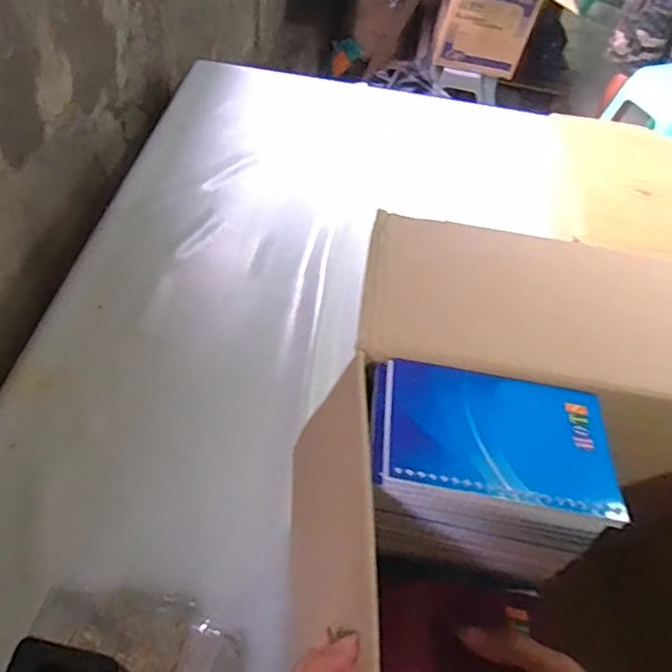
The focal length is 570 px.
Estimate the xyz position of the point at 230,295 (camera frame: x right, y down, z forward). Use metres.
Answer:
(-0.136, -0.053, 0.726)

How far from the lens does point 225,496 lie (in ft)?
1.906

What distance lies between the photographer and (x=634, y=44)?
6.222 feet

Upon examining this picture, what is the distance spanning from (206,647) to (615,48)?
218.6 centimetres

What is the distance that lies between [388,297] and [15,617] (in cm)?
41.3

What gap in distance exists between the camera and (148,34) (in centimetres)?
98.7

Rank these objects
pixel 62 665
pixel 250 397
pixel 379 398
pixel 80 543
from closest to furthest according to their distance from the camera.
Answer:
pixel 379 398, pixel 62 665, pixel 80 543, pixel 250 397

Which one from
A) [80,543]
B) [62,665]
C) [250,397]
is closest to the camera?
[62,665]

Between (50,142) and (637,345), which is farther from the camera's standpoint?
(50,142)

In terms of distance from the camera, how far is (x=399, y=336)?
1.246ft

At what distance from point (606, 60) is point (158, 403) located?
2.069m

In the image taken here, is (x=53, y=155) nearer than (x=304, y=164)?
Yes

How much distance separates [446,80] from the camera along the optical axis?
1.913m

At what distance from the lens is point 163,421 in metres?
0.628

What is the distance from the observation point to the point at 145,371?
2.157 feet

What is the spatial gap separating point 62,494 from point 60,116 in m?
0.517

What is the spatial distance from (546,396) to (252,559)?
32.1 centimetres

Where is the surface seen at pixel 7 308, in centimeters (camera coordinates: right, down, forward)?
(-42.3, -3.5, 70.8)

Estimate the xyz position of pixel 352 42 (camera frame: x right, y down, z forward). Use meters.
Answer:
(0.067, -1.224, 2.301)

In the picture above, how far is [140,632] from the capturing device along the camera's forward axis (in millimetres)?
499

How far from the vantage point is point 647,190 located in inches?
34.25

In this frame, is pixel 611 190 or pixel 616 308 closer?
pixel 616 308

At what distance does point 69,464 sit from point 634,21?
2113mm
